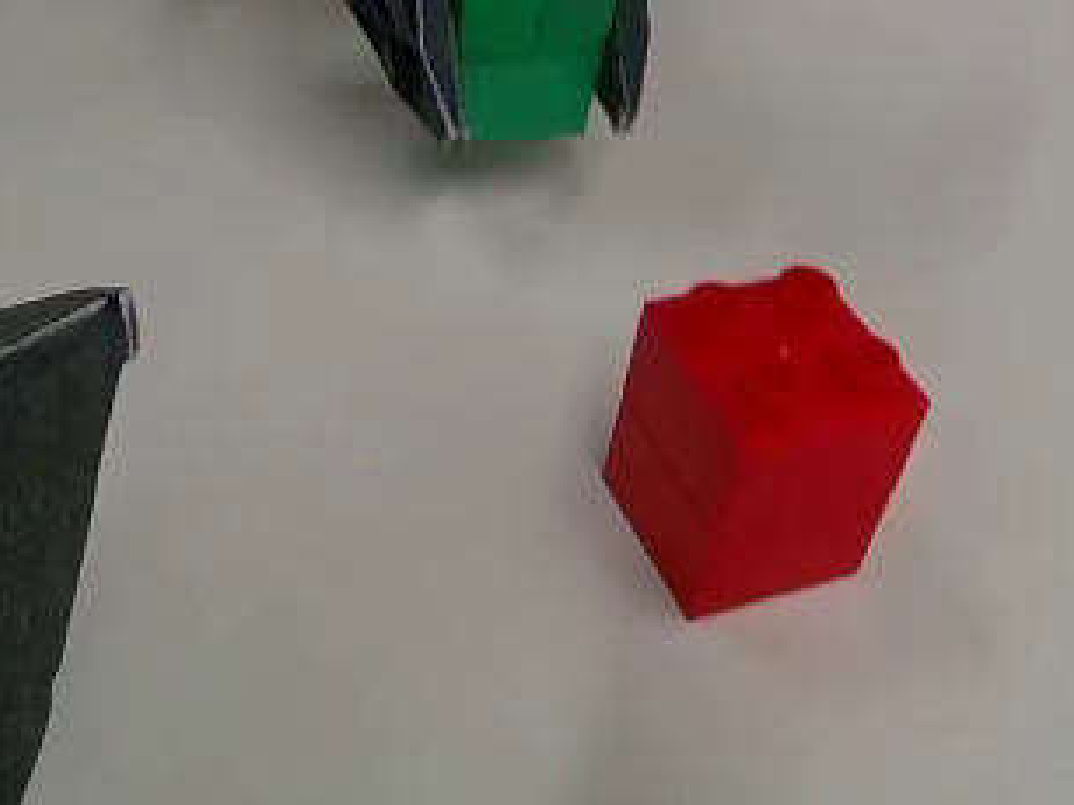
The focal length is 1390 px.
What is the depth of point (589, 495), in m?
0.218
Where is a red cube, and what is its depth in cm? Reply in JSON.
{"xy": [764, 442], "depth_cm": 18.0}
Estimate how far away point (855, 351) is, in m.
0.193
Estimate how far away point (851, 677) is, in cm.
19.6
